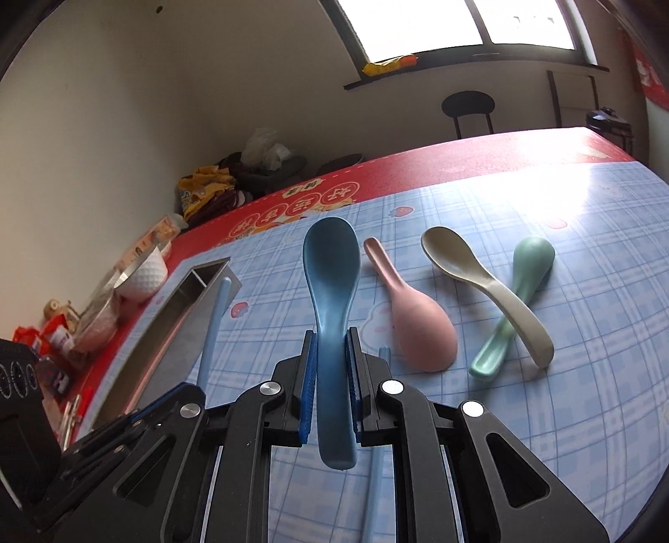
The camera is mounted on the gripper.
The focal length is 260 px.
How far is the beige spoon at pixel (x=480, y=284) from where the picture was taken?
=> approx. 15.2 centimeters
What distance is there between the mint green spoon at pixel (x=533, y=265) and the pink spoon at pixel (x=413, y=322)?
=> approx. 10.2 centimeters
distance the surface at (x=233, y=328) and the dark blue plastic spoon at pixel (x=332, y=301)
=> approx. 16.4 centimeters
